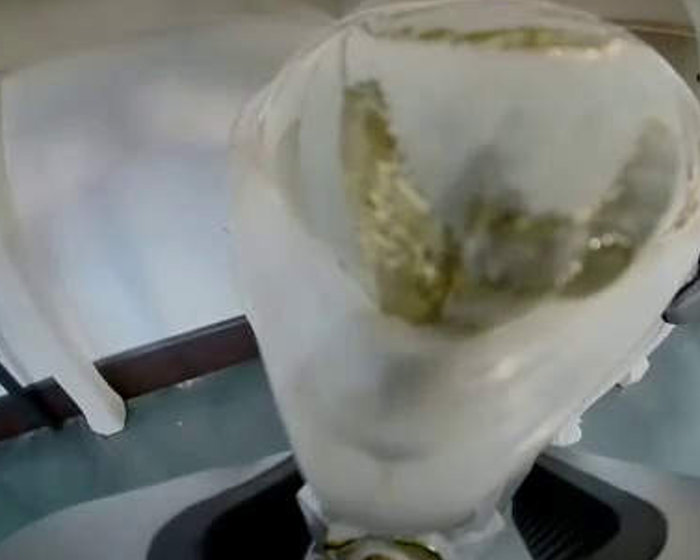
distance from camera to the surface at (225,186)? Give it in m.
approximately 0.406 meters

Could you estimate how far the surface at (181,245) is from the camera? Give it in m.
approximately 0.416 meters

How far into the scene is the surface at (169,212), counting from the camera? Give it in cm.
approximately 38.8 centimeters

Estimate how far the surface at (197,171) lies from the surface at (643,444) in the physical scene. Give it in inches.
approximately 34.1 inches

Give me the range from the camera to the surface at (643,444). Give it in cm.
approximately 28.0 centimeters

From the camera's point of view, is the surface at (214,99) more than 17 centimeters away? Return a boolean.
true

